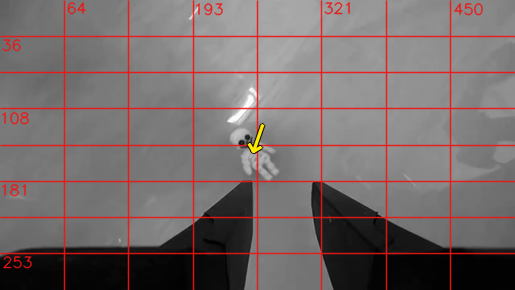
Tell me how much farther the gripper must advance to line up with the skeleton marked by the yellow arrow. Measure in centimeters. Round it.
~4 centimetres.
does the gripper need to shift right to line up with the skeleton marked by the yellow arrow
Nope.
